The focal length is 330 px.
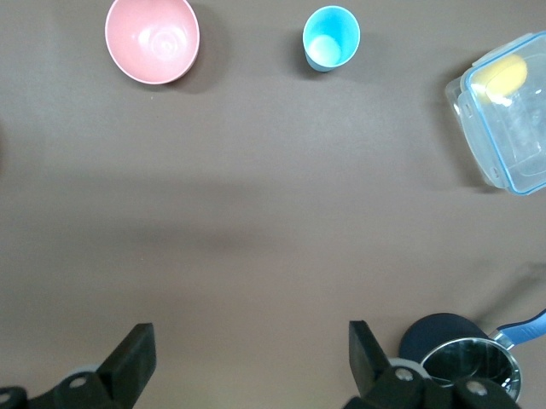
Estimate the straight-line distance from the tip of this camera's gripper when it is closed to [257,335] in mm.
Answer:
478

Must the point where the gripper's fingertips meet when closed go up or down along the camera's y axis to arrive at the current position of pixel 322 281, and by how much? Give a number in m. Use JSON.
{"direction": "down", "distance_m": 0.074}

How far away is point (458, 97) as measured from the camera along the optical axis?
486mm

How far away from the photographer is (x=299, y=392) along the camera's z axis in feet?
2.056

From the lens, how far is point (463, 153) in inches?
21.20

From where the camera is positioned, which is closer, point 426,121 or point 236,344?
point 426,121

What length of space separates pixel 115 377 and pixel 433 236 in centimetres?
55.8

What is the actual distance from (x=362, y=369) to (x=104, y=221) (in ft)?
1.830

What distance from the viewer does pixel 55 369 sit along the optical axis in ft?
2.062

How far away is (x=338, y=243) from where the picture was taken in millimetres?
570

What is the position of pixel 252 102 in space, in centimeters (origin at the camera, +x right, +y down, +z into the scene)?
(-3.7, -16.6, 53.1)

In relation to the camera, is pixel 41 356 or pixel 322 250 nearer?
pixel 322 250

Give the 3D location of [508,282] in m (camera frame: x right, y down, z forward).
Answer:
(0.413, 0.136, 0.578)

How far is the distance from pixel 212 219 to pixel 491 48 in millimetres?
522

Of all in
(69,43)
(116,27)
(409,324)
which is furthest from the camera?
(409,324)

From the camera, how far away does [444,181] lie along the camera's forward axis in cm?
54.8

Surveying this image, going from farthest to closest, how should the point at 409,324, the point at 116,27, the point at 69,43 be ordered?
the point at 409,324, the point at 69,43, the point at 116,27

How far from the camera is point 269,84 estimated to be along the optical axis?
52.6 centimetres

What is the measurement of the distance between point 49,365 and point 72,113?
0.476 m

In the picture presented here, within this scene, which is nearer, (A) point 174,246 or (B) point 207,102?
(B) point 207,102

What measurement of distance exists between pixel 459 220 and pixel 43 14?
75.3 cm

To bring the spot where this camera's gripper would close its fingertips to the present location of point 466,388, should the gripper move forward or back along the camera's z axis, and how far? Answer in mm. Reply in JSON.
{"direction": "back", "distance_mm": 69}

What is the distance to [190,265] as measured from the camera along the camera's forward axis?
0.584m

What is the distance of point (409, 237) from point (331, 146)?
8.15 inches

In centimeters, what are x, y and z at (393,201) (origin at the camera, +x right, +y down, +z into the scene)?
(20.0, -0.7, 55.5)

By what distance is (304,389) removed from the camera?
0.626m

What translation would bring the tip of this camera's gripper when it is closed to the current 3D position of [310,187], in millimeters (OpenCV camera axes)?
(69, -91, 389)
